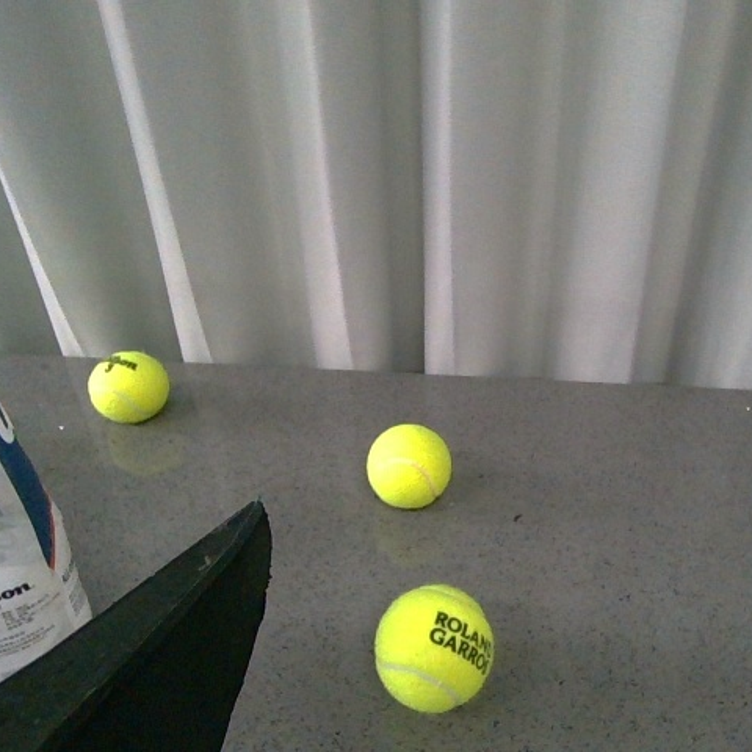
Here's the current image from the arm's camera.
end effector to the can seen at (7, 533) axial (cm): 13.7
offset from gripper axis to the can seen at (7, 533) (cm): left: 22.3, down: 13.4
